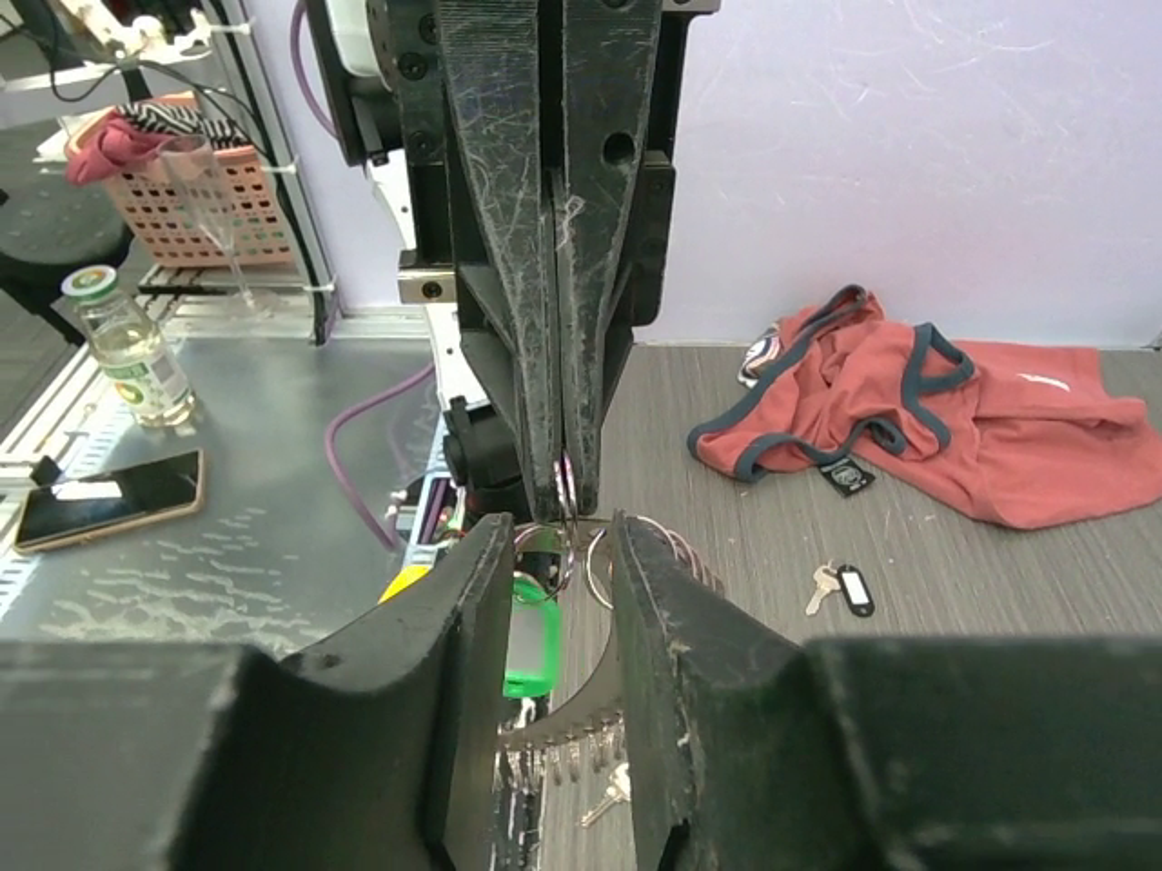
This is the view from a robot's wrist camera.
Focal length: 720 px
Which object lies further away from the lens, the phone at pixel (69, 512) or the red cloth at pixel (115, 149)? red cloth
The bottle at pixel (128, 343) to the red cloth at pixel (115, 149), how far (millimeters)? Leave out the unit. 283
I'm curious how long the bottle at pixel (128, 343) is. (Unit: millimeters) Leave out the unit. 173
